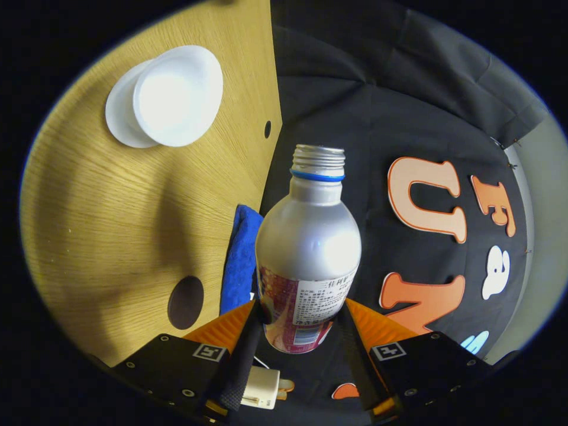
Input: How far is the point at (302, 194) from where the picture was taken in cm? No need to be exact. Format: JSON
Output: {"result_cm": 8}
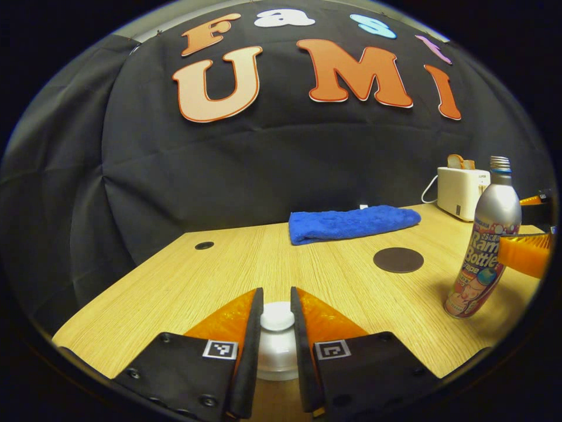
Input: How far is the point at (247, 238) from where the picture was taken in cm? No need to be exact. Format: JSON
Output: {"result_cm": 51}
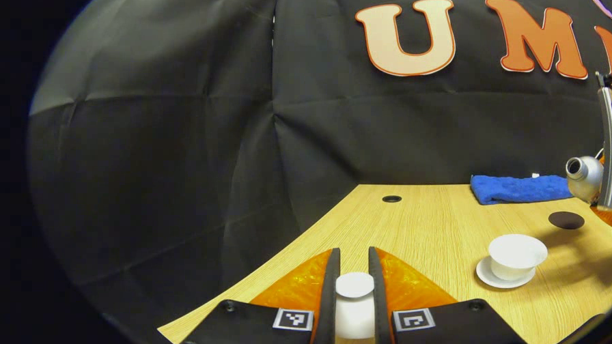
Input: How far is the point at (239, 194) from where the picture was taken in cm? No need to be exact. Format: JSON
Output: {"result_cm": 59}
